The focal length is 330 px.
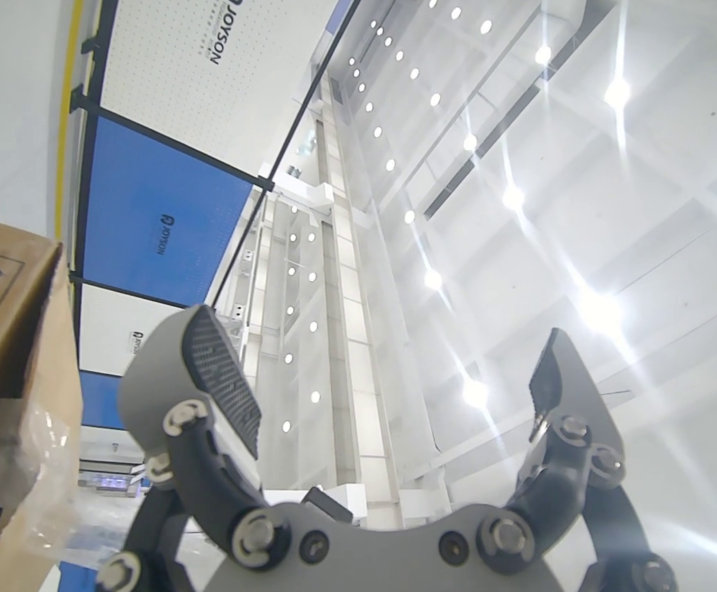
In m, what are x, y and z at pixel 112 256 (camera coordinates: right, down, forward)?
(-1.961, -0.314, 2.731)

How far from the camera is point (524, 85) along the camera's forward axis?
26.113 feet

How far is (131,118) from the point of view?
6.707ft

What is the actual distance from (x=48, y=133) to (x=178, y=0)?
97.2cm

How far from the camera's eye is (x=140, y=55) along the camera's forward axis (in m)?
1.824

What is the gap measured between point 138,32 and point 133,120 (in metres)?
0.483

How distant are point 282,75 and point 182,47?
529 millimetres

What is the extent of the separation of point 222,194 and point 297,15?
3.942ft

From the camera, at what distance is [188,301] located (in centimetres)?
314.8

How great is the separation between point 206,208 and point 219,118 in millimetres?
663

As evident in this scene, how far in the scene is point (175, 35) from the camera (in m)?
1.780

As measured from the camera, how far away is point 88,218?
247.7 cm

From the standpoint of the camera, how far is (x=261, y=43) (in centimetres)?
184.4

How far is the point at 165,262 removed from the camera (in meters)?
2.812

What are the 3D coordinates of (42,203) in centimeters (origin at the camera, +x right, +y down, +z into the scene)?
(-186.7, -54.8, 200.7)

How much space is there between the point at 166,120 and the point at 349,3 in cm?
124.7

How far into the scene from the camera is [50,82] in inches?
64.36

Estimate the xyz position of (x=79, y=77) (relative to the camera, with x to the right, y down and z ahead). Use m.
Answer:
(-1.541, -1.206, 1.868)
